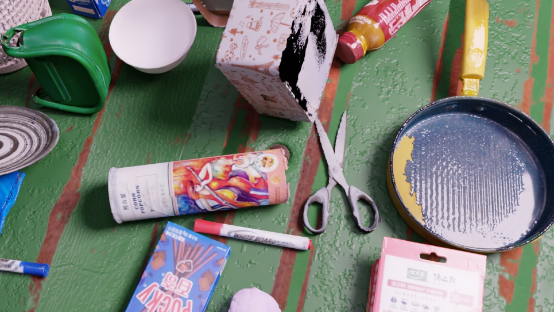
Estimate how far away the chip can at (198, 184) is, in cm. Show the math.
Edge pixels: (107, 190), (288, 167)
Actual size across the line of sight ≈ 22.6 cm
Apparent size = sqrt((288 - 107)^2 + (190 - 167)^2) = 182 px
Focal length ≈ 530 px
Distance = focal length * actual size / apparent size = 530 * 22.6 / 182 = 65.8 cm
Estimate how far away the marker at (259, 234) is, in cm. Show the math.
Edge pixels: (194, 225), (311, 245)
Actual size across the line of sight ≈ 14.7 cm
Apparent size = sqrt((311 - 194)^2 + (245 - 225)^2) = 119 px
Distance = focal length * actual size / apparent size = 530 * 14.7 / 119 = 65.5 cm
